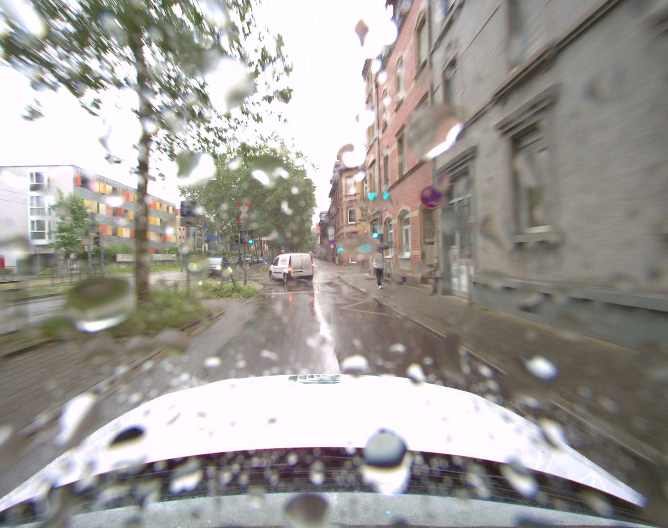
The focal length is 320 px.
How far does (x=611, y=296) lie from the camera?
4.78m

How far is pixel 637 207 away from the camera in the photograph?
14.6ft

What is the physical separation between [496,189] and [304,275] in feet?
42.3

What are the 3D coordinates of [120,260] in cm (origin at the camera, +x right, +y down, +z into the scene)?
(-2577, -43, 3648)

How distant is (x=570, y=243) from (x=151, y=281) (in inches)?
328

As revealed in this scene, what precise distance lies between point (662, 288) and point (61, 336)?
343 inches

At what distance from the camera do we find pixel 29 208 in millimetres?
33869

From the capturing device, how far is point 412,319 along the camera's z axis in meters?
7.54

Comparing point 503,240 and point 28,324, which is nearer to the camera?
point 28,324

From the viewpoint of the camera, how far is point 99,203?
3968cm

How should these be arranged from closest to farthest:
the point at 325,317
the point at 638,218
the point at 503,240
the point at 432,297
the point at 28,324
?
the point at 638,218, the point at 28,324, the point at 503,240, the point at 325,317, the point at 432,297

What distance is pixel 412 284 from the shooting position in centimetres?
1355

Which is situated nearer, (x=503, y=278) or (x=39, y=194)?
(x=503, y=278)

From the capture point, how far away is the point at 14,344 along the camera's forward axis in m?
4.52

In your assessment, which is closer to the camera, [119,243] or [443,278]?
[443,278]

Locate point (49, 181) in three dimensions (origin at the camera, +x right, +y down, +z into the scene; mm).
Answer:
(-33295, -9504, 34432)

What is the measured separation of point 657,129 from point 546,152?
180cm

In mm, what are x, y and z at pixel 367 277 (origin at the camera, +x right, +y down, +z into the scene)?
(2041, 808, 20368)

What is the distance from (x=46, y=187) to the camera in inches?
1343

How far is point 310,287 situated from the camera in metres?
19.2

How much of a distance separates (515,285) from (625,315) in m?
2.19

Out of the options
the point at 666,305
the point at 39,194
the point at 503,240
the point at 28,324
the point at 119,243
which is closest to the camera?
the point at 666,305

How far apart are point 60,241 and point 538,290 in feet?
131
